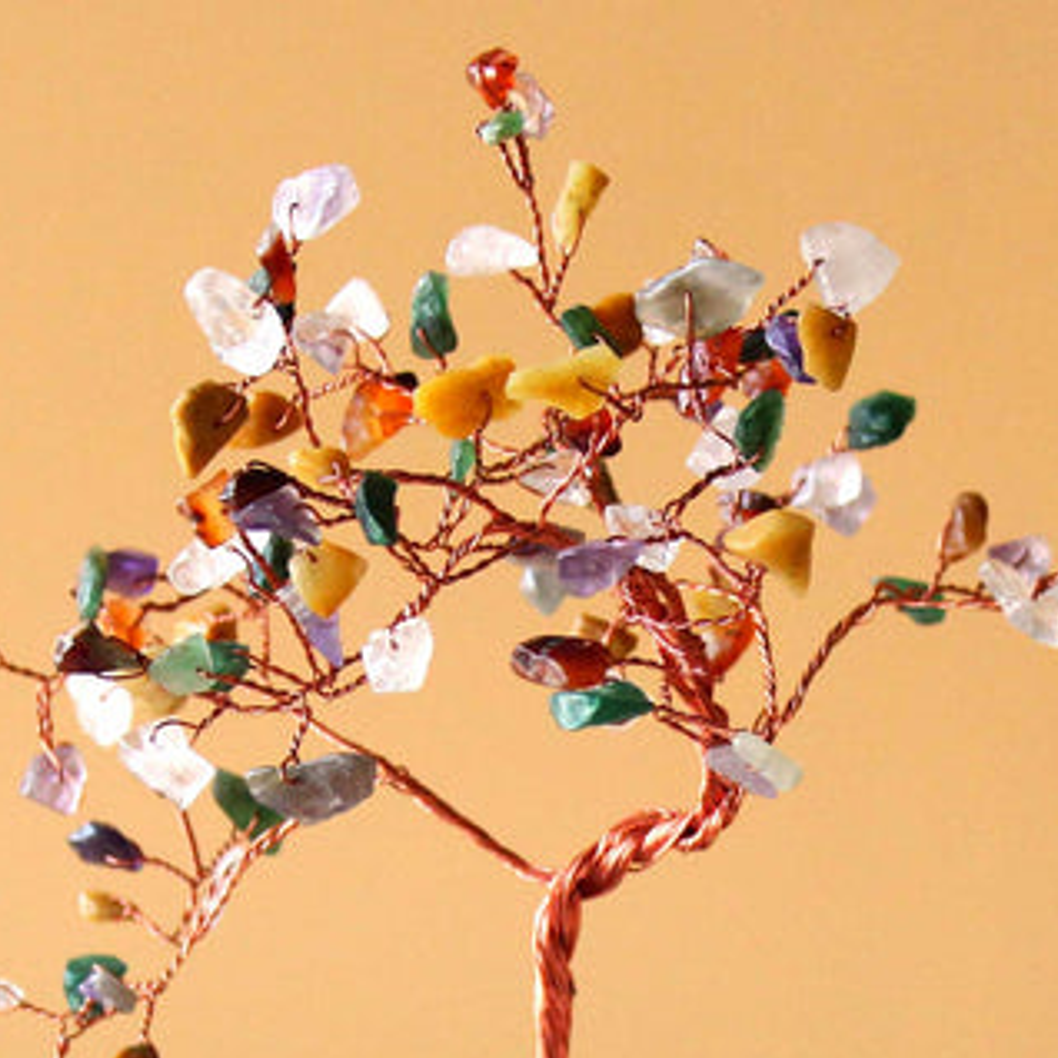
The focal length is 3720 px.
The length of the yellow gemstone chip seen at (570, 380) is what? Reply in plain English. I'd put the yellow gemstone chip seen at (570, 380) at 1.2 centimetres.
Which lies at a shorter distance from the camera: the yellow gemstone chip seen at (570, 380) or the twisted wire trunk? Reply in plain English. The nearer one is the yellow gemstone chip.
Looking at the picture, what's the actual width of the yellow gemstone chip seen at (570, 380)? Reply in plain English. Approximately 0.7 centimetres.
